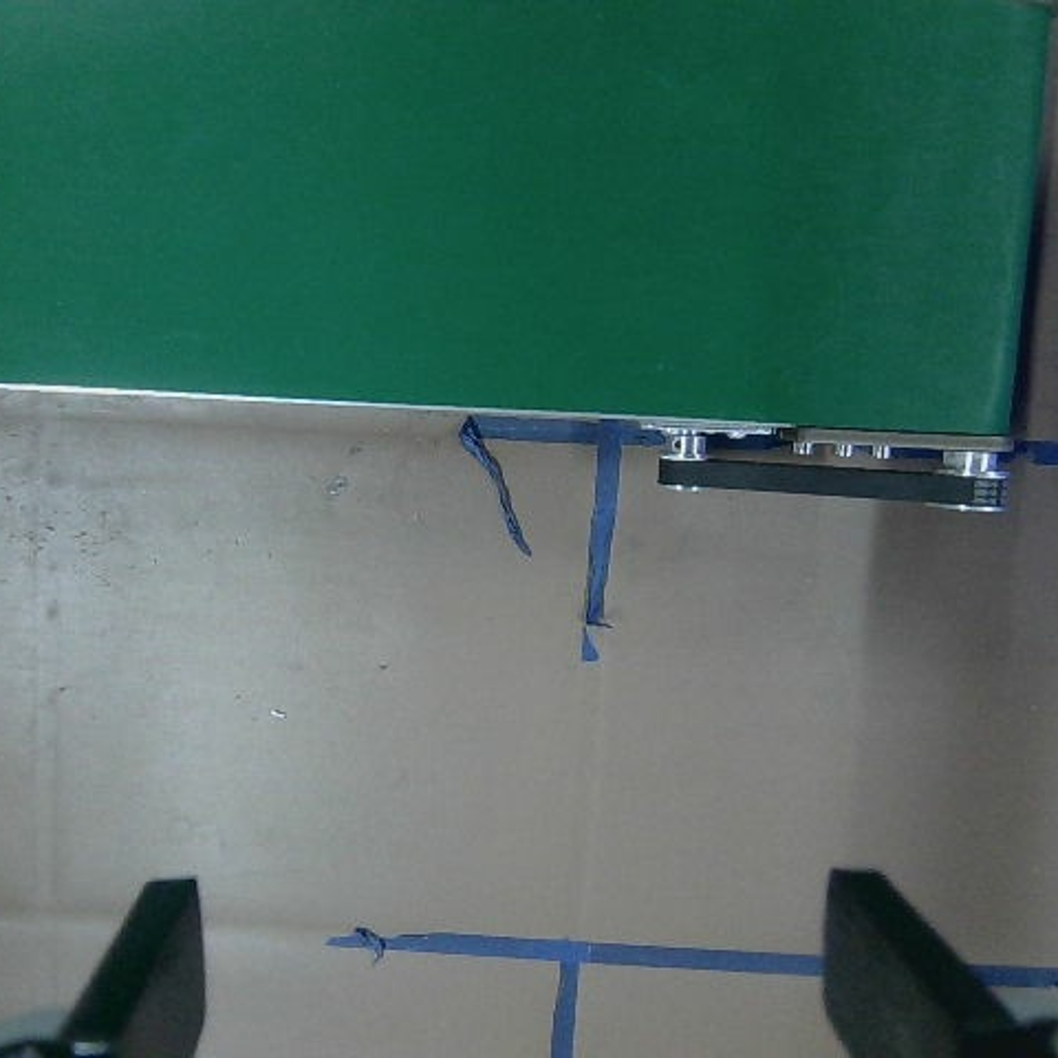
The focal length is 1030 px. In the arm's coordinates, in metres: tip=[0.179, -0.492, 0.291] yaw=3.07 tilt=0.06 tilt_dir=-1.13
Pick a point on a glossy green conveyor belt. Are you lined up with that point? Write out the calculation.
Glossy green conveyor belt: at (732, 210)
Spot straight below the gripper: (482, 620)
Error right in the picture ≈ 0.092 m
Error up in the picture ≈ 0.158 m
Picture right, in the arm's axes = (cos(yaw), sin(yaw)) = (cos(3.07), sin(3.07)) = (-0.997, 0.072)
Picture up, in the arm's axes = (-sin(yaw), cos(yaw)) = (-0.072, -0.997)
Move = error right * picture right + error up * picture up = 0.092 * (-0.997, 0.072) + 0.158 * (-0.072, -0.997) = (-0.103, -0.151) m
Goal = tip + move = (0.179, -0.492) + (-0.103, -0.151) = (0.076, -0.643) m
Length of the move = sqrt((-0.103)^2 + (-0.151)^2) = 0.183 m
Lined up (within 0.02 m)? 0.183 >= 0.02, so no
